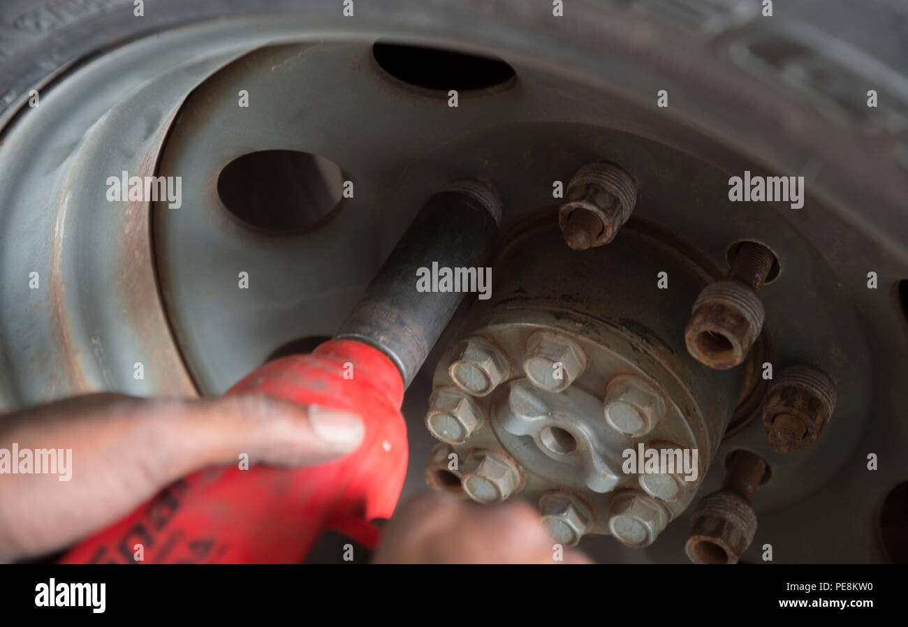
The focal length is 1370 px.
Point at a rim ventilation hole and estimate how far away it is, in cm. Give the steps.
Pixel: (439, 67)
Endpoints: (372, 54), (512, 76)
Size in the image = sqrt((512 - 372)^2 + (76 - 54)^2) = 142 px
Actual size: about 9.7 cm
Depth = focal length * actual size / size in the image = 1370 * 9.7 / 142 = 93.6 cm
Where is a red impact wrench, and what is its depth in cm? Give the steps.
Pixel: (320, 380)
Endpoints: (193, 562), (498, 199)
Size in the image = sqrt((498 - 193)^2 + (562 - 199)^2) = 474 px
Actual size: about 23.1 cm
Depth = focal length * actual size / size in the image = 1370 * 23.1 / 474 = 66.8 cm
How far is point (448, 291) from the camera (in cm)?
81.1
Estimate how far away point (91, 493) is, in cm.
61.3
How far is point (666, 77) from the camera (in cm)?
56.0
